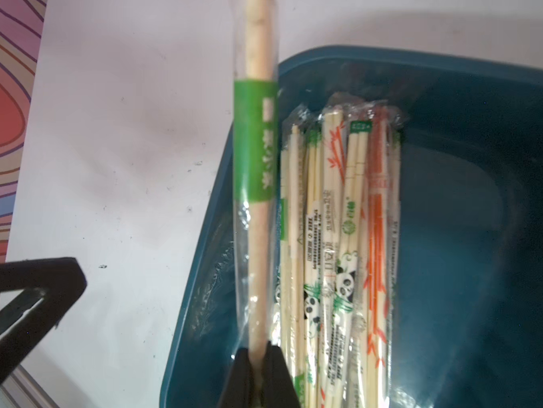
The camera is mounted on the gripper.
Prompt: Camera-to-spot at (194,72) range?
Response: 22.6 cm

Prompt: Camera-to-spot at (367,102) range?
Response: 15.6 cm

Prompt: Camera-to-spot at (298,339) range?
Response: 17.7 cm

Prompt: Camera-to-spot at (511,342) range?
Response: 13.3 cm

